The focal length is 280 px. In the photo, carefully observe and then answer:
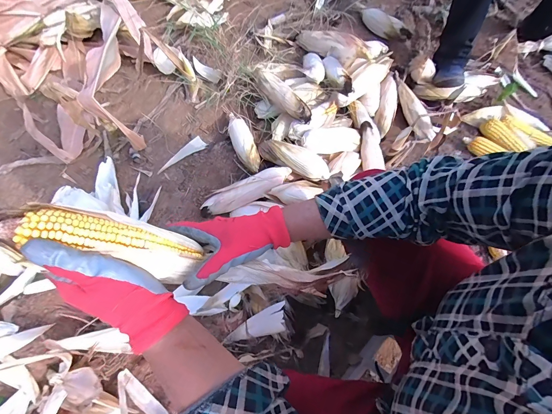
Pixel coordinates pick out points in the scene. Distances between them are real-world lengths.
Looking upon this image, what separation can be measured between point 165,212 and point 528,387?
788 millimetres

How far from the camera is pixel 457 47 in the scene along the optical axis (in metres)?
0.94

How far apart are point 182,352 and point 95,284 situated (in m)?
0.10

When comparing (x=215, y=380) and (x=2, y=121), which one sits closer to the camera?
(x=215, y=380)

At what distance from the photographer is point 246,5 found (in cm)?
124.1

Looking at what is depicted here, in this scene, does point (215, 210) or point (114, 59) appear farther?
point (114, 59)

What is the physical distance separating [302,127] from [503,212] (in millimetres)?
624

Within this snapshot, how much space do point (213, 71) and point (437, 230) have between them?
936mm

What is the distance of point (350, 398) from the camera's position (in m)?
0.39

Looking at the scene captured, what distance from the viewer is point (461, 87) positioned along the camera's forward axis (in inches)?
36.06

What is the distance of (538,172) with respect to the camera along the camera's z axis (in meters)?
0.24

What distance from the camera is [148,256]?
11.68 inches

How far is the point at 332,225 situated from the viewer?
36.4cm

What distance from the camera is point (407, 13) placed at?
1.21 meters

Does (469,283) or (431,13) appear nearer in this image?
(469,283)

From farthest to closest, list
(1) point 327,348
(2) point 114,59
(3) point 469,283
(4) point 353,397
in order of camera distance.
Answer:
1. (2) point 114,59
2. (1) point 327,348
3. (4) point 353,397
4. (3) point 469,283

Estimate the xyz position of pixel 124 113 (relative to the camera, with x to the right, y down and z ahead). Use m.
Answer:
(-0.519, -0.319, 0.964)

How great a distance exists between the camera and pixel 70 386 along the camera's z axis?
621 mm

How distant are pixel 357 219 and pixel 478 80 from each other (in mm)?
978

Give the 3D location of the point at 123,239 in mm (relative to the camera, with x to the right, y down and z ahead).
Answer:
(-154, 33, 285)

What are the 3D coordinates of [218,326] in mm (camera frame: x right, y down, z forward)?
(-142, 296, 696)

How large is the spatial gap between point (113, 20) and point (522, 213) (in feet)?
3.84

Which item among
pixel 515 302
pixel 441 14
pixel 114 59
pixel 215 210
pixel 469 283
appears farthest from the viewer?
pixel 441 14
